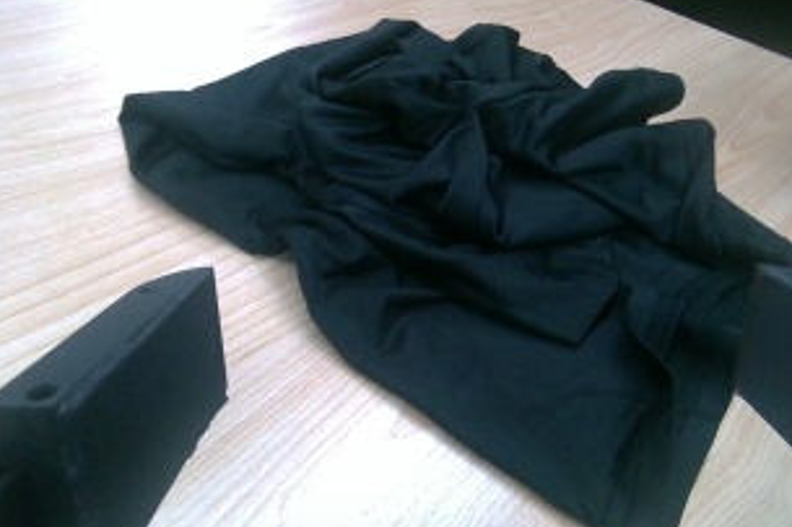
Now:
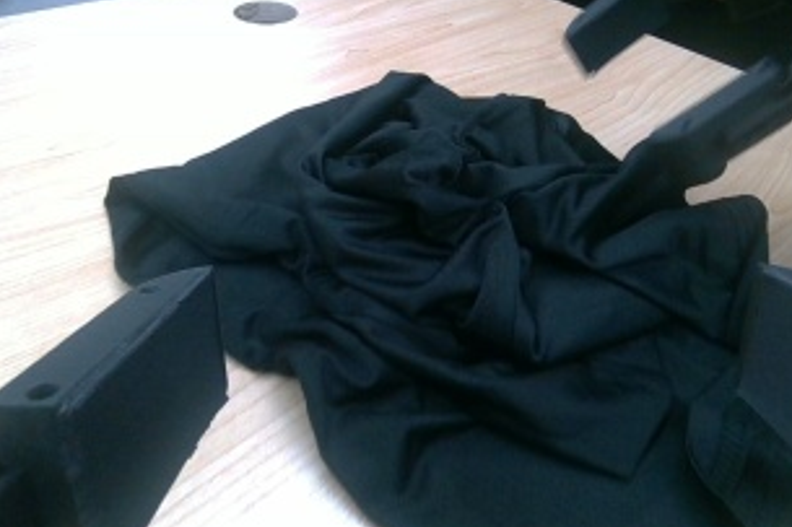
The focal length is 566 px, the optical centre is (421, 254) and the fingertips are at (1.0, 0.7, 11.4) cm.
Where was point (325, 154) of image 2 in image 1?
[320, 74]
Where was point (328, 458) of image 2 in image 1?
[317, 319]
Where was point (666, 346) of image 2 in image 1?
[620, 248]
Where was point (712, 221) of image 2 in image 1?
[665, 137]
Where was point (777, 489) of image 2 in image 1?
[703, 351]
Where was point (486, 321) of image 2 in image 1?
[456, 206]
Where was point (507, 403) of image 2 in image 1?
[472, 275]
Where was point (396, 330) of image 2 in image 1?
[377, 216]
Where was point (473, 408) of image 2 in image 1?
[444, 285]
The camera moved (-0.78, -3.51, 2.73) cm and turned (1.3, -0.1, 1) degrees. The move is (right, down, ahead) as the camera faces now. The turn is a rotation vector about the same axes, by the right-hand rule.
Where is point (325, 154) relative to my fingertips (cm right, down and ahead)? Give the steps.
Same point in image 1: (320, 74)
Lens distortion: small
With the camera's turn undone = (320, 74) rotated by (-1.3, 0.1, -1) degrees = (319, 90)
Disparity in y = 90 - 154 = -64 px
Pixels from centre = 90 - 254 = -164 px
Depth = (focal length * move down - pixels from centre * move ahead) / disparity = (566 * (-3.51) - (-164) * 2.73) / (-64) = (-1986.66 - (-447.72)) / (-64) = -1538.94 / (-64) = 24.0 cm
Right of the camera = (x - centre x) * depth / focal length = (325 - 421) * 24.0 / 566 = -4.1 cm
Down from the camera = (y - centre y) * depth / focal length = (154 - 254) * 24.0 / 566 = -4.2 cm
Offset = (right, down, depth) - fingertips = (-4.1, -4.2, 24.0) - (1.0, 0.7, 11.4) = (-5.1, -4.9, 12.6) cm
Would the fingertips close on that exact spot? no
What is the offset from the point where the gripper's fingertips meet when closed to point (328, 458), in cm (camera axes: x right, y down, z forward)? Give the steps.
Same point in image 1: (317, 319)
Lens distortion: small
With the camera's turn undone = (317, 319) rotated by (-1.3, 0.1, -1) degrees = (319, 334)
Disparity in y = 334 - 458 = -124 px
Pixels from centre = 334 - 254 = 80 px
Depth = (focal length * move down - pixels from centre * move ahead) / disparity = (566 * (-3.51) - 80 * 2.73) / (-124) = (-1986.66 - 218.4) / (-124) = -2205.06 / (-124) = 17.8 cm
Right of the camera = (x - centre x) * depth / focal length = (328 - 421) * 17.8 / 566 = -2.9 cm
Down from the camera = (y - centre y) * depth / focal length = (458 - 254) * 17.8 / 566 = 6.4 cm
Offset = (right, down, depth) - fingertips = (-2.9, 6.4, 17.8) - (1.0, 0.7, 11.4) = (-3.9, 5.7, 6.4) cm
Would the fingertips close on that exact spot? no
